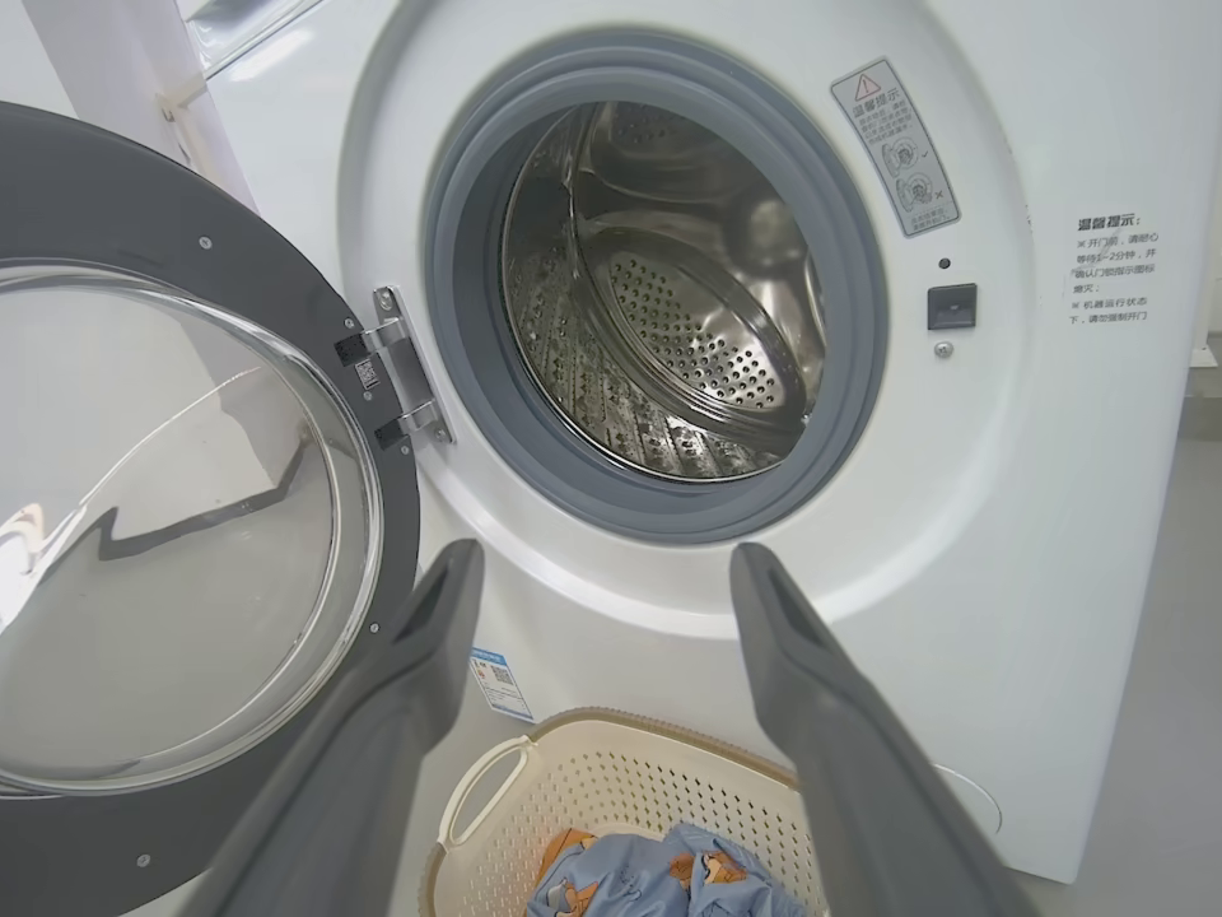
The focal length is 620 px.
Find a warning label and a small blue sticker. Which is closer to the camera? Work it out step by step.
Warning label: at (894, 147), depth ≈ 27.8 cm
Small blue sticker: at (499, 682), depth ≈ 67.7 cm
Depths: 27.8 < 67.7
Answer: warning label
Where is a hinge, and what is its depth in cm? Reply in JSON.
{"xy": [404, 382], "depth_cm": 50.4}
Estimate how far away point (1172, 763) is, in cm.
49.4
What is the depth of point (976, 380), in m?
0.309
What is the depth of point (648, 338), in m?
0.739
